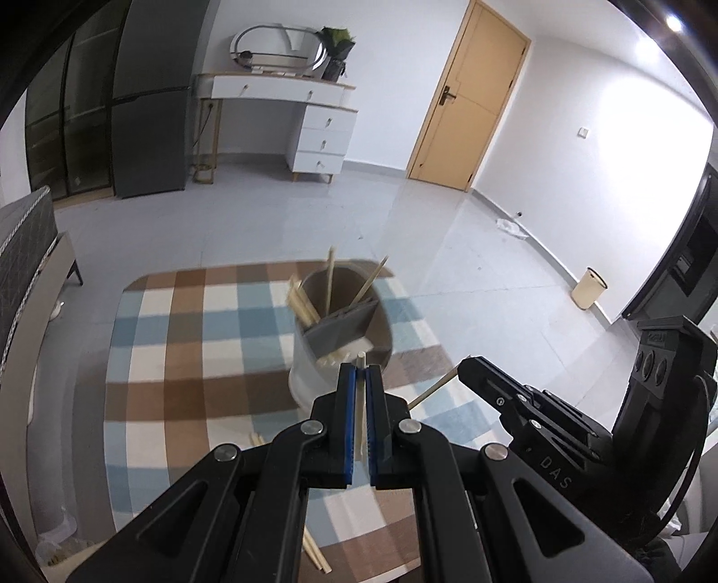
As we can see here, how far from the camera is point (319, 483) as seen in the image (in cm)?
6.4

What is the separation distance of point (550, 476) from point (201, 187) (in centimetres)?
190.1

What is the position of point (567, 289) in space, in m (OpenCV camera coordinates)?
(1.831, -0.143, 1.909)

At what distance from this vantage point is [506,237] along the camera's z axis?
221.0 cm

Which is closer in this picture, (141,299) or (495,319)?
(141,299)

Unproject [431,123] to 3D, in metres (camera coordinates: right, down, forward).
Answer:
(0.692, -1.707, 2.126)

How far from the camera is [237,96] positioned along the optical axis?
3.575 ft

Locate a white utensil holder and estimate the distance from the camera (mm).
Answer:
(310, 359), 269 mm

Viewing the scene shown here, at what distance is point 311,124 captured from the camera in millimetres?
1423

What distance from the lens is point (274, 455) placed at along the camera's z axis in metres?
0.06

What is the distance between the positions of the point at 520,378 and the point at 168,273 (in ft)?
4.15

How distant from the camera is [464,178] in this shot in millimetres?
2749

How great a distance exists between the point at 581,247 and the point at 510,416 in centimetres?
262.7

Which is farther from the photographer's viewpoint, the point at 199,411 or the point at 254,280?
the point at 254,280

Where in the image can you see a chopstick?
(360, 404)

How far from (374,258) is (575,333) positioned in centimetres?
146.1

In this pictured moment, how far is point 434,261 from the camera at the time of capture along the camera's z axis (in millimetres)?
1462

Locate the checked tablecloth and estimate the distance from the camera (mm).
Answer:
(189, 359), 356 mm

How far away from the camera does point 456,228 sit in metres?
1.93

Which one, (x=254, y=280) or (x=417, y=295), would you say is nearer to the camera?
(x=254, y=280)
